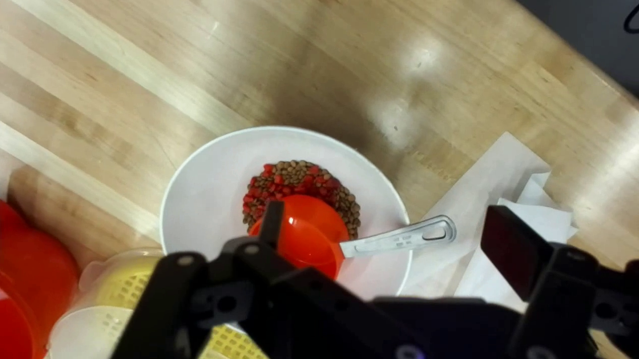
the point at [61, 160] or the white bowl at [210, 199] nearer camera: the white bowl at [210, 199]
depth to the point at [446, 255]: 32.7 cm
lens-to-point at [472, 248] distance: 31.9 cm
estimated depth of the scoop at [310, 231]: 26.2 cm
distance from camera to the point at [430, 175]: 30.1 cm
extra camera distance the point at [108, 314] compared to the point at [426, 66]: 4.6 cm
distance between the point at [430, 175] and the scoop at [310, 231]: 11.1 cm
spatial distance the white bowl at [210, 199] to the point at [108, 314]: 14.1 cm
